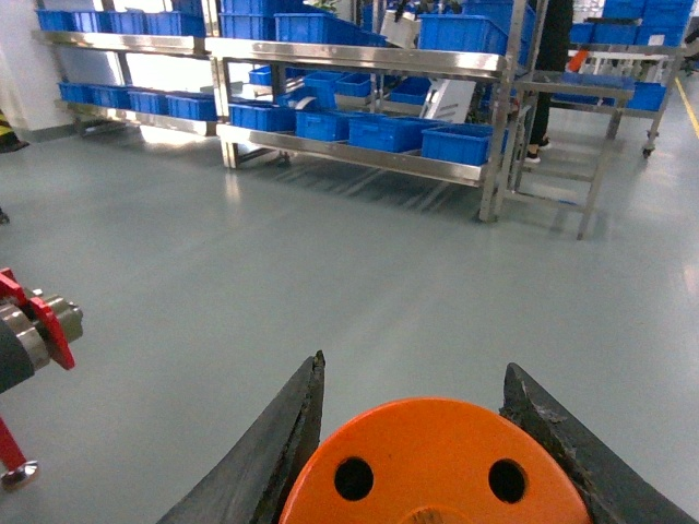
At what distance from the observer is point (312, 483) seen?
2.55 inches

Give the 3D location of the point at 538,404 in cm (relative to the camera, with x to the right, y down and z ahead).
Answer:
(3.2, 2.4, 7.9)

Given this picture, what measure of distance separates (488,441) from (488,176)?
2.56 metres

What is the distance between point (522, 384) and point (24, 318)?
1.897 feet

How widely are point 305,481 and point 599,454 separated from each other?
1.82 inches

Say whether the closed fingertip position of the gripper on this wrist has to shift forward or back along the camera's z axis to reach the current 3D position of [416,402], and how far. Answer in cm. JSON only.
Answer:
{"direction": "back", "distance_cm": 3.1}

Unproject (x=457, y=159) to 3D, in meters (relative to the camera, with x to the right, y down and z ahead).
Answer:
(0.545, -0.615, 2.408)

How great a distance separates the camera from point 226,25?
2.71 meters

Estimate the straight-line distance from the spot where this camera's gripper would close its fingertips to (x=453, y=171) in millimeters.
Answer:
2450

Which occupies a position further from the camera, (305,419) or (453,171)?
(453,171)

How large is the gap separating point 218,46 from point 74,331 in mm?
2744

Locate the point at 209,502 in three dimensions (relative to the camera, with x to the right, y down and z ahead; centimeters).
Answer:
(-2.1, 3.3, 6.1)

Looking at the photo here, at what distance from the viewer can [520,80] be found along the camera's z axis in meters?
2.24

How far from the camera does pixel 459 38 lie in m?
2.11

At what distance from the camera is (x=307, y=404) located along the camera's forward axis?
79 mm

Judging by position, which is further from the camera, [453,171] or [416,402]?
[453,171]

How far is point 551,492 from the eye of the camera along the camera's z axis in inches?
2.66

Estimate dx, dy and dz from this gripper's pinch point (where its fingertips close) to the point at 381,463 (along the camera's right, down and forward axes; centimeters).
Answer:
(-0.5, 0.5, -3.7)

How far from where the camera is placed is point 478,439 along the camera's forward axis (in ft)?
0.22

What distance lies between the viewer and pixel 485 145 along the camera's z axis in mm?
2361

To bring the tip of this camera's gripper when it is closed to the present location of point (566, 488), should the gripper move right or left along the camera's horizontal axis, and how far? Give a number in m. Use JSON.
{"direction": "right", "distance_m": 0.022}

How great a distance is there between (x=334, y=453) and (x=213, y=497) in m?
0.02

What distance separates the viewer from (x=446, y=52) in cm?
214.0
